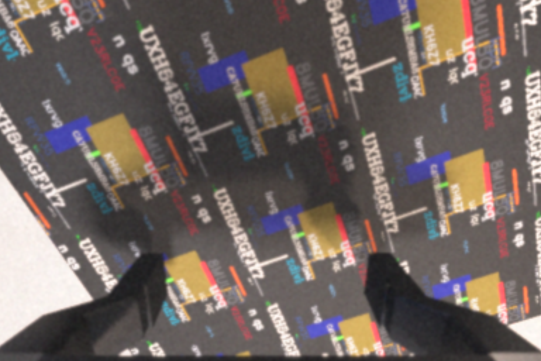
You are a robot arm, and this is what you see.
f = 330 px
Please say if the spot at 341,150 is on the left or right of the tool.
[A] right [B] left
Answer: A
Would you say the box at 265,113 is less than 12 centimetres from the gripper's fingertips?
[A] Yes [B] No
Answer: A
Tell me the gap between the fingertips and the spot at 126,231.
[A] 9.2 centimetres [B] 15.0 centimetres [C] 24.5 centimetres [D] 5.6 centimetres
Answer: D
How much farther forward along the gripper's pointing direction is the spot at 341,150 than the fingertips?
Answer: 1.4 centimetres
